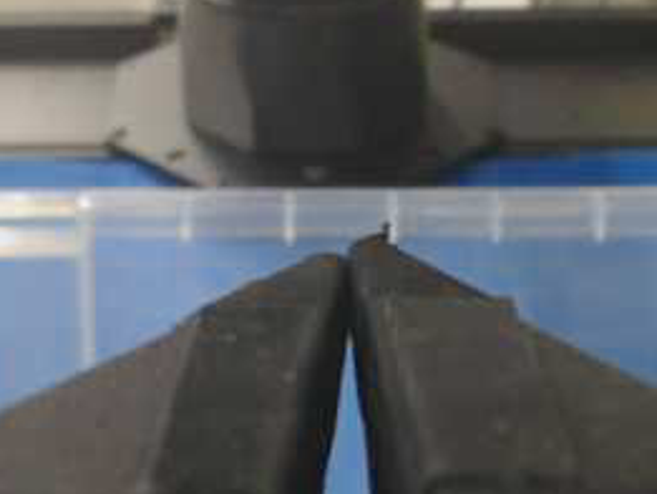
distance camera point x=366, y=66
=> Somewhere near 663mm.
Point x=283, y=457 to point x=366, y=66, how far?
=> Looks like 567mm.
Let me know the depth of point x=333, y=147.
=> I'd say 676mm.
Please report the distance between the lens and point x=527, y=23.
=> The camera is 813mm from point x=527, y=23.
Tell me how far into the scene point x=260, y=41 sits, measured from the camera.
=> Close to 652mm.
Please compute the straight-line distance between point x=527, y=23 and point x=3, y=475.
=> I get 741mm.
